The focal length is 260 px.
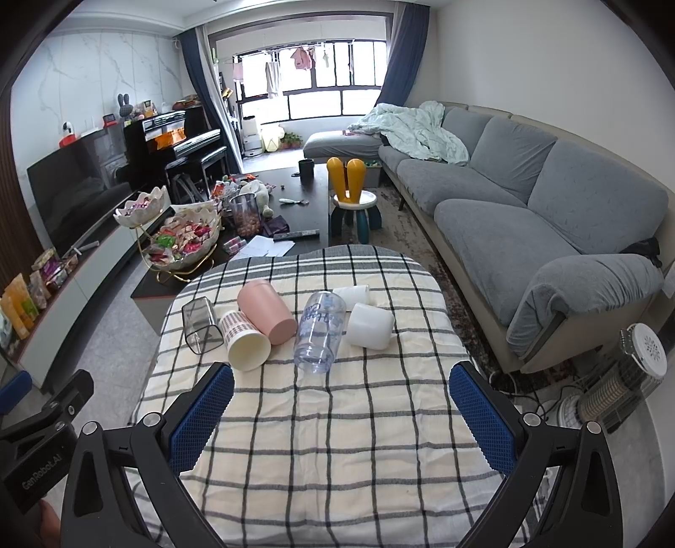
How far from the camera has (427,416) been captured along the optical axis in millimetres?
319

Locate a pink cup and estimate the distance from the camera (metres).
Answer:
[267, 311], 0.406 metres

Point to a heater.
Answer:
(625, 380)

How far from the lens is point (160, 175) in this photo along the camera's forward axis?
180.8 centimetres

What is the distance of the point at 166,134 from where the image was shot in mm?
1643

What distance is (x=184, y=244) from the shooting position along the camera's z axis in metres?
0.699

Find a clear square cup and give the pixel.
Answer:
(201, 325)

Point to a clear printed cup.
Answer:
[319, 333]

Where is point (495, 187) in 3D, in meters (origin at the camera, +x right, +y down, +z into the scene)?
(0.895, -0.601, 1.238)

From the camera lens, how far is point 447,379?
14.08 inches

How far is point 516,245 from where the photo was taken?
0.756 metres

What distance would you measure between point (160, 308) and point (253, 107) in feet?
14.666

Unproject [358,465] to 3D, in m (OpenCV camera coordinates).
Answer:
(0.022, 0.221, 0.274)

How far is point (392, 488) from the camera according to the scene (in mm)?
247

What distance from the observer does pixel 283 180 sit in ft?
4.445

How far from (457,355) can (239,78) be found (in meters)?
4.364

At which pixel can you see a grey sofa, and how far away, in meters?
(527, 219), 0.934 meters

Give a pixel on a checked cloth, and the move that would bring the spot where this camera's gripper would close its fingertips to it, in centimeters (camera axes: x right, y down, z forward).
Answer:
[338, 422], offset (-0.5, 14.3, 19.4)

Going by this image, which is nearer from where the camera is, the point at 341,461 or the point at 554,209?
the point at 341,461

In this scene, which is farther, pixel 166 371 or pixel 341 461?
pixel 166 371

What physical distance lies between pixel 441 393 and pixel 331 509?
225mm

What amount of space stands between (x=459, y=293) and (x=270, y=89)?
415.8cm

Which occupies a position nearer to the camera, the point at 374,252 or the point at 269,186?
the point at 374,252
